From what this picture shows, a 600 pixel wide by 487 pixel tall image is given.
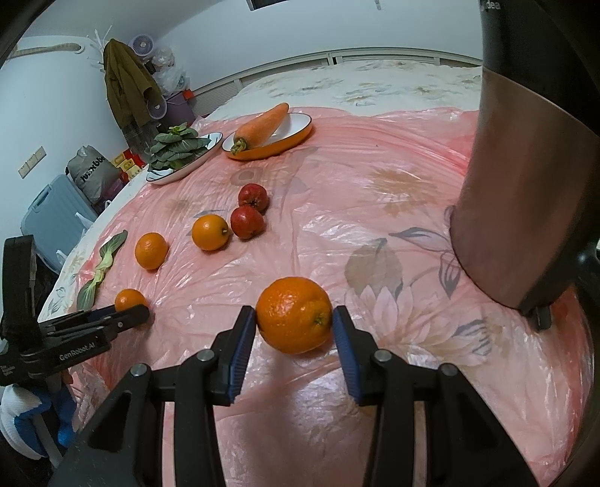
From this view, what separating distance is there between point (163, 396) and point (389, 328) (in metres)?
0.133

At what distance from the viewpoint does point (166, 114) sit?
1.527 metres

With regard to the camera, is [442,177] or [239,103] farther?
[239,103]

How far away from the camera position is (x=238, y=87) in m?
1.592

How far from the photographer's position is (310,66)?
135.9 cm

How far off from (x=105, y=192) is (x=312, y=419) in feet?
5.517

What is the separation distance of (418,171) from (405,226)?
9.3 centimetres

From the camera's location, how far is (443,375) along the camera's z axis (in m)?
0.060

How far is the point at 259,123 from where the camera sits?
34.9cm

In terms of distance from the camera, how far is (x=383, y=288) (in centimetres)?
15.7

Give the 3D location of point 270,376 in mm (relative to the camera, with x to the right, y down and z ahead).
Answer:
(-15, 81, 133)

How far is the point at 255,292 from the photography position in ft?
0.597

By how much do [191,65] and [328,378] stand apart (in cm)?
234.8

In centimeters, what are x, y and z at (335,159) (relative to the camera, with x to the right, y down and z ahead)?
(5.4, -12.0, 28.1)

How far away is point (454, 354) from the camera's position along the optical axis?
0.112 m

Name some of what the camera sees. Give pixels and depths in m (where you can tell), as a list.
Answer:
- bumpy orange [293, 314]: 0.111 m
- metal canister [525, 180]

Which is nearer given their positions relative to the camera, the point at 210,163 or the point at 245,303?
the point at 245,303

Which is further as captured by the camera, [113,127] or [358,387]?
[113,127]
